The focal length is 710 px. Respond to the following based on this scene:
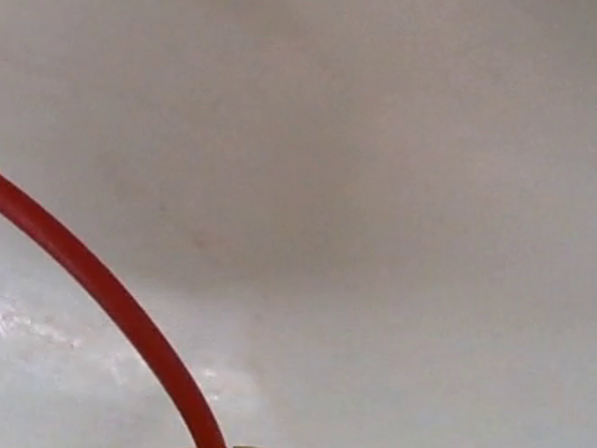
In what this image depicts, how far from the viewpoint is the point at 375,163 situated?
0.368ft

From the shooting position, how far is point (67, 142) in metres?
0.104

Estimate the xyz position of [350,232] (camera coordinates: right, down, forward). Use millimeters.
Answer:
(8, 1, 116)

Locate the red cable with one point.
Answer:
(42, 241)

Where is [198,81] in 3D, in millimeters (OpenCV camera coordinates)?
(-15, -21, 103)

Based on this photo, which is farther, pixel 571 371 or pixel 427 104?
pixel 571 371

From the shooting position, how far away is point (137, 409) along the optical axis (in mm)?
122

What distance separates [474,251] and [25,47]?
7.7 centimetres

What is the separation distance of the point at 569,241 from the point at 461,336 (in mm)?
24

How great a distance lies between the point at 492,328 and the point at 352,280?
0.088ft

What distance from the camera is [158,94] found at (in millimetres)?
103

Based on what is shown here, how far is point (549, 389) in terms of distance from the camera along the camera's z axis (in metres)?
0.133

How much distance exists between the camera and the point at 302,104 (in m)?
0.107

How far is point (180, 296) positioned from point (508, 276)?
0.055 meters

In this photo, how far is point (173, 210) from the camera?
11.0 centimetres

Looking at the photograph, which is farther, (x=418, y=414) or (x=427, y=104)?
(x=418, y=414)

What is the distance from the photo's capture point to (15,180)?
0.104 metres
